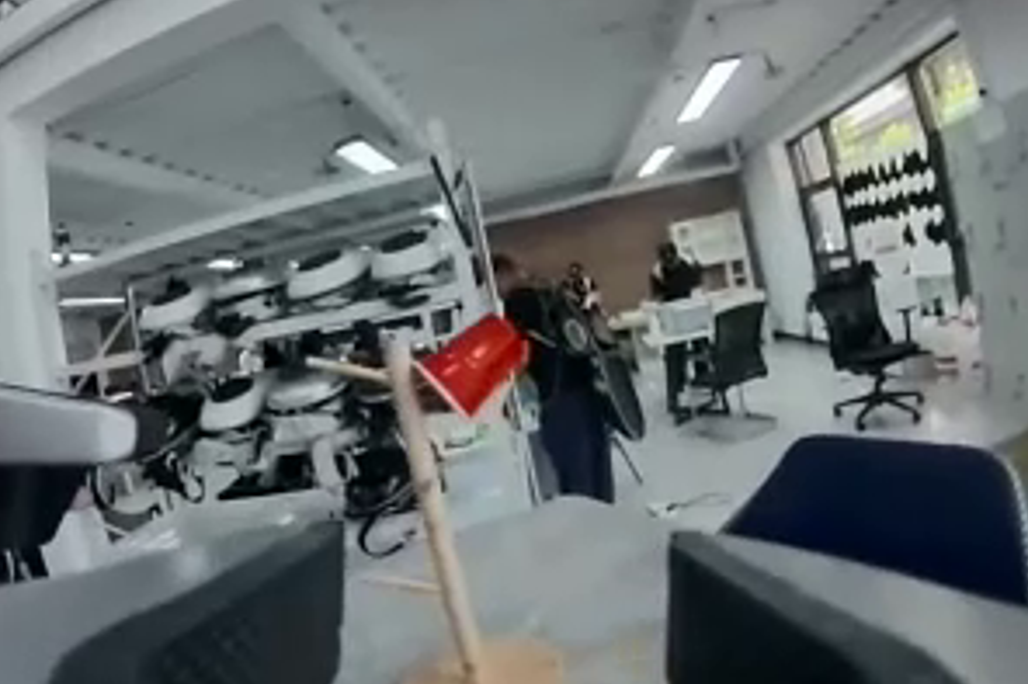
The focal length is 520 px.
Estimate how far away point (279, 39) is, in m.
2.483
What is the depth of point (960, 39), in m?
2.880
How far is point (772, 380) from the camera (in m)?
4.745
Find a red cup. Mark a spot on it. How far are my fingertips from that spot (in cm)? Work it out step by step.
Where the fingertips would meet: pixel (473, 519), depth ≈ 10.7 cm
Red cup: pixel (463, 366), depth ≈ 40.4 cm
Forward = object depth − fingertip depth = 40.4 − 10.7 = 29.7 cm
Right of the fingertips ≈ -2.6 cm
Down from the fingertips ≈ 1.9 cm
Distance = √(forward² + right² + down²) = √(29.7² + (-2.6)² + 1.9²) = 29.9 cm
